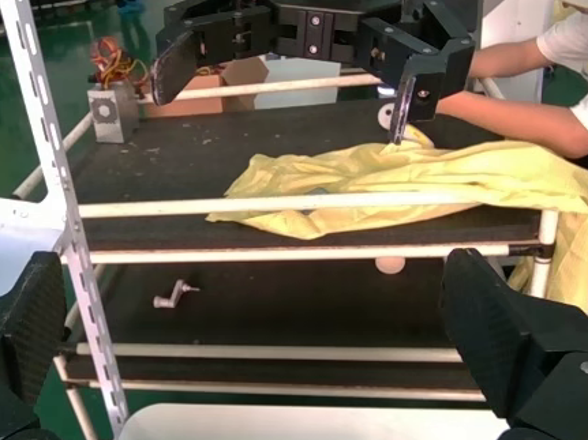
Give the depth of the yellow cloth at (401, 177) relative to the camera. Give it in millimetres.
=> 1111 mm
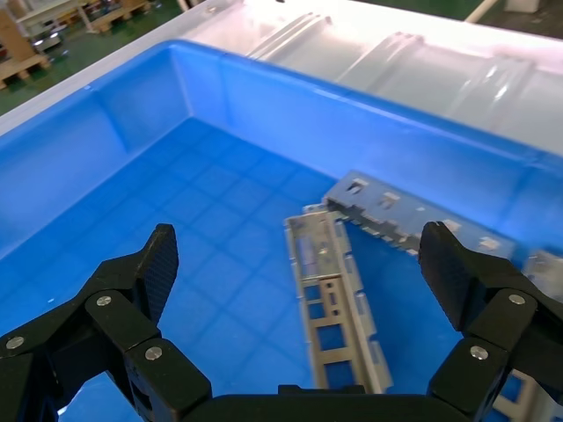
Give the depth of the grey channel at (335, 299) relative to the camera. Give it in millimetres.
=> 217 mm
